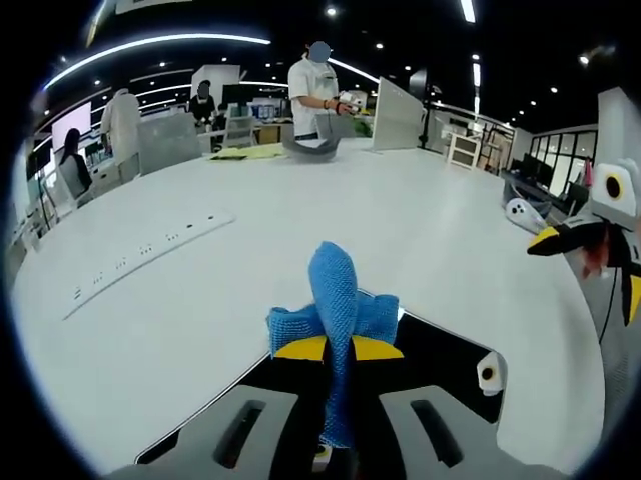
What distance separates the point at x=454, y=274 from the point at x=278, y=294, in millimeters?
=> 185 mm
For this image, is the point at x=351, y=148 less than 500 mm away from the camera?
=> No
Distance from camera: which is greater, the point at x=454, y=274 or the point at x=400, y=81?
=> The point at x=400, y=81
